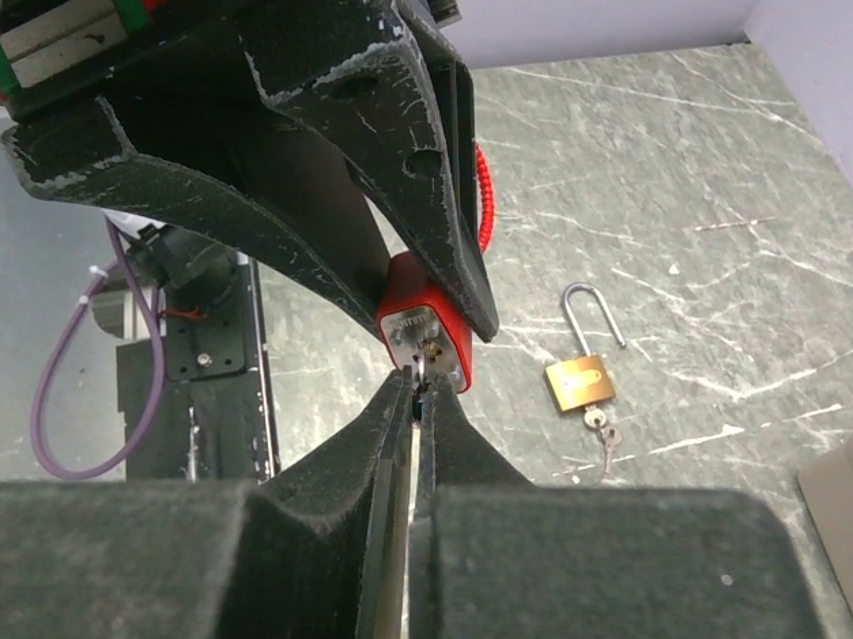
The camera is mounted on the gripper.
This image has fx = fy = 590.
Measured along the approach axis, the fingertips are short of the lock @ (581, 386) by 0.222 metres.
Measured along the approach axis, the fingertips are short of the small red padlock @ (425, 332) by 0.013 metres.
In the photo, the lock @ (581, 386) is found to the right of the gripper.
